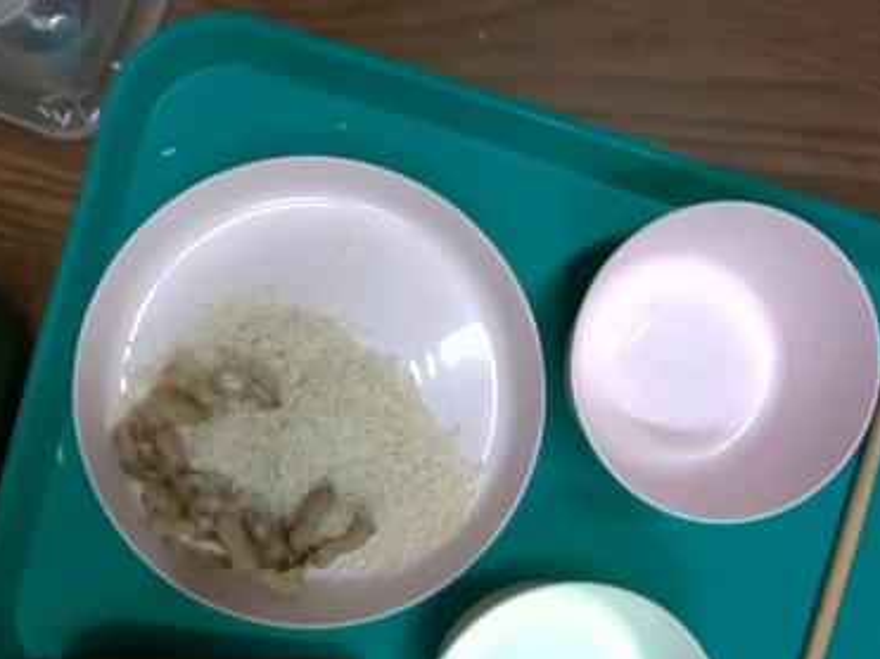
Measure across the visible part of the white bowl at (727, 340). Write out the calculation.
Real span ≈ 12.0 cm
Edges: (725, 202), (725, 520)
Span in the image = 520 - 202 = 318 px
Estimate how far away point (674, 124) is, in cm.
32.7
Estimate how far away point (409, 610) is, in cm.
33.1
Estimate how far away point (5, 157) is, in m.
0.314
